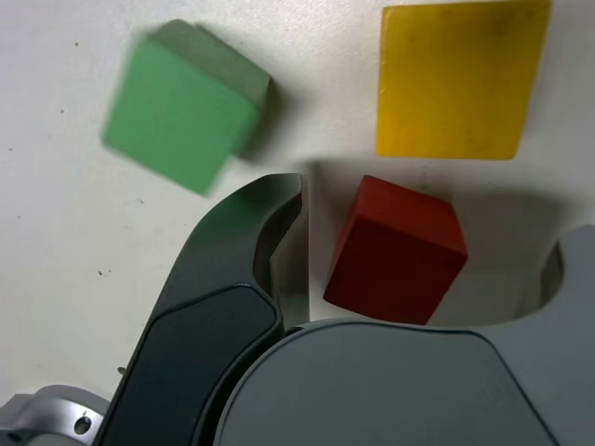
In the actual world, the yellow cube at <458, 77> is how far from the surface at <513, 270>?
about 3.8 inches

Is the camera closer to the surface at <93, 326> than to the surface at <513, 270>?
no

What's the 3D distance the surface at <93, 326> to the surface at <99, 62>?
about 6.9 inches

closest to cam between the yellow cube at <458, 77> and the surface at <99, 62>?
the yellow cube at <458, 77>

Can you tell how far the surface at <560, 55> is from the camera?
about 4.7 inches

Tell me how far into the scene the surface at <120, 300> sits, measured from the camera.
about 8.9 inches

So how far is the surface at <16, 24> from the surface at <282, 94>?
about 4.8 inches

What's the distance from my viewpoint to the surface at <16, 24>?
about 6.1 inches

